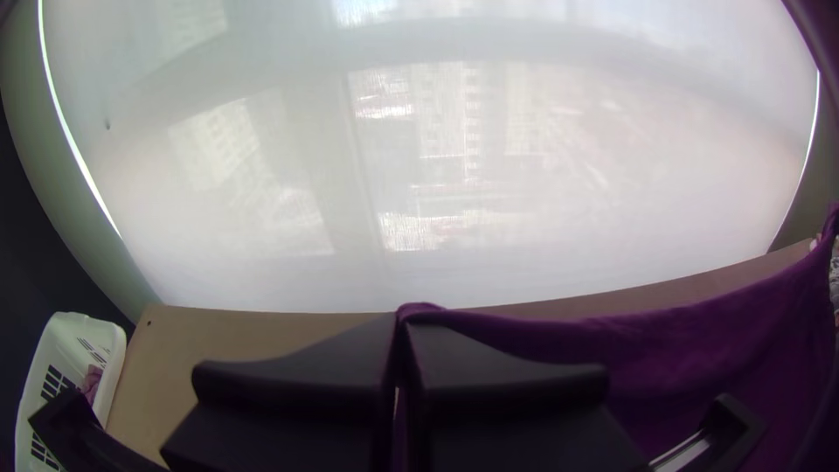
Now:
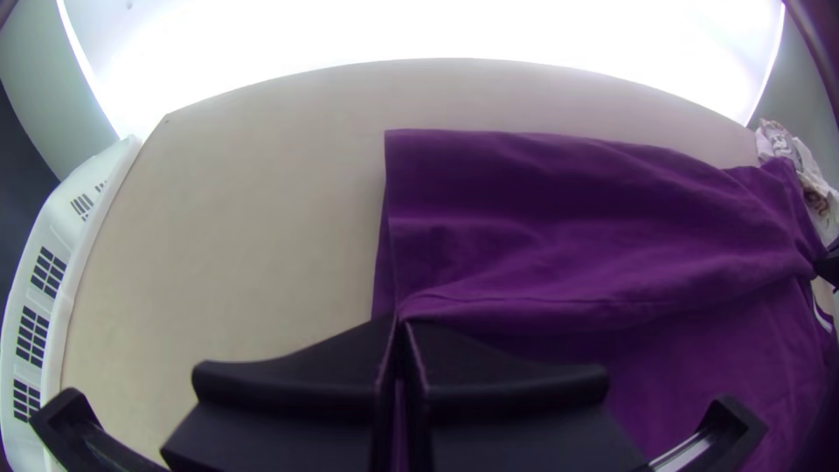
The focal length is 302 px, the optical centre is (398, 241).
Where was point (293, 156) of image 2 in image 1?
out of view
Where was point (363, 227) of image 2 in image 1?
out of view
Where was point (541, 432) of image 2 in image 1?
on the gripper
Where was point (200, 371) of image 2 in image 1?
on the gripper
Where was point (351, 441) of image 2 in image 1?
on the gripper
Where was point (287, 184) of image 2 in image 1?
out of view
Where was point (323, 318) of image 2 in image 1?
out of view
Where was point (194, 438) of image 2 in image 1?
on the gripper
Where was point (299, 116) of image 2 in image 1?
hidden
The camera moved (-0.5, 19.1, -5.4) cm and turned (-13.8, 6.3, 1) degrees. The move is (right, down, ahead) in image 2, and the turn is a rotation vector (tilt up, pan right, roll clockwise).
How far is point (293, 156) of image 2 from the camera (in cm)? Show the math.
Same point in image 1: out of view, so can't triangulate
Depth: about 19.8 cm
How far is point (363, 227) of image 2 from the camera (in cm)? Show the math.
Same point in image 1: out of view, so can't triangulate
Depth: about 16.0 cm
